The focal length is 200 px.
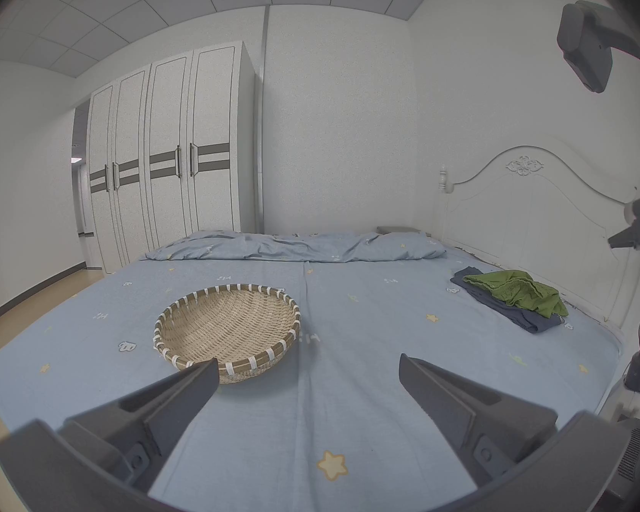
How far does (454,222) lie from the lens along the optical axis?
1.27m

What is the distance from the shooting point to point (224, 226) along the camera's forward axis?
134.2 cm

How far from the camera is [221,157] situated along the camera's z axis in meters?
1.20

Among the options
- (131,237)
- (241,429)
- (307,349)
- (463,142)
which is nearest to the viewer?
(241,429)

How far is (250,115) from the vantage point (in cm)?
144.0

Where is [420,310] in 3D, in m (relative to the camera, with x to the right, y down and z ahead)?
(0.278, 0.148, 0.501)

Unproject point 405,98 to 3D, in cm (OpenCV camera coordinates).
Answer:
(87.8, -159.8, 160.8)

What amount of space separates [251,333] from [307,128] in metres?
1.84

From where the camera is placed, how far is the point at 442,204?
4.570 feet

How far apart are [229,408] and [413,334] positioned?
390 mm

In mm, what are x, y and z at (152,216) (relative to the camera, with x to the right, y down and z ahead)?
(-1303, -322, 1233)

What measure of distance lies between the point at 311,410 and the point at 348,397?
0.199 ft

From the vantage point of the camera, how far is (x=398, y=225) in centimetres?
198.7

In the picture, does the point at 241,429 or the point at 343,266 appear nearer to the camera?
the point at 241,429

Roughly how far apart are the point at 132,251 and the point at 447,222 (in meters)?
2.58

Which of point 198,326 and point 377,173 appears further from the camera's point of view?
point 377,173

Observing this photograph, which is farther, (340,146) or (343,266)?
(340,146)

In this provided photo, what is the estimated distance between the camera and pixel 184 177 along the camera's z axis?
1193 mm

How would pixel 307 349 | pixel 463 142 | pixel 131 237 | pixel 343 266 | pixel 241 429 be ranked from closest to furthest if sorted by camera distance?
pixel 241 429, pixel 307 349, pixel 343 266, pixel 463 142, pixel 131 237

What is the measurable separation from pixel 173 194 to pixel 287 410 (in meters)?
1.58

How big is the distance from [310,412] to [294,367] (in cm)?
9.0

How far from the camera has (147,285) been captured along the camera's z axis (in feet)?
1.84

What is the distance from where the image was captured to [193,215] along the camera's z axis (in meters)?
1.28
